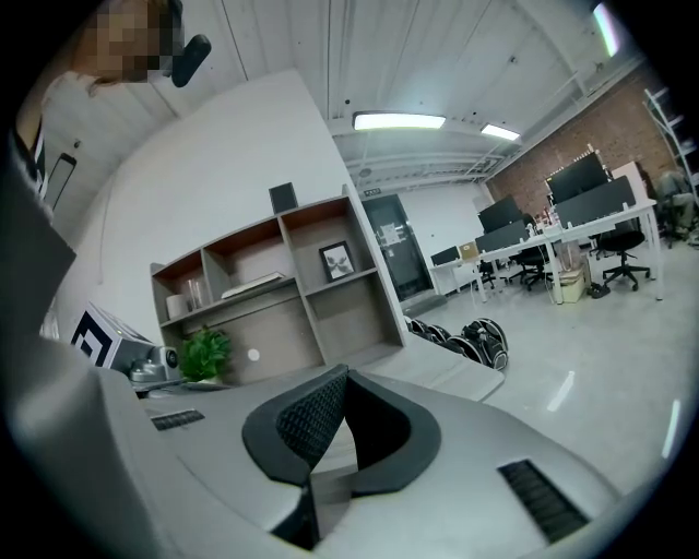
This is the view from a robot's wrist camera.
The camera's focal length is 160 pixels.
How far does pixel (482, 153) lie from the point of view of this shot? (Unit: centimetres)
254.8 centimetres
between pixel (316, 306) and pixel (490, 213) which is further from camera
pixel (490, 213)
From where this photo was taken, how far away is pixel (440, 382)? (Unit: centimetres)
27.7 centimetres
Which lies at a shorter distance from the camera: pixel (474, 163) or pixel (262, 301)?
pixel (262, 301)
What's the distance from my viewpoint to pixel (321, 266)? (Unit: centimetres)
63.1 centimetres
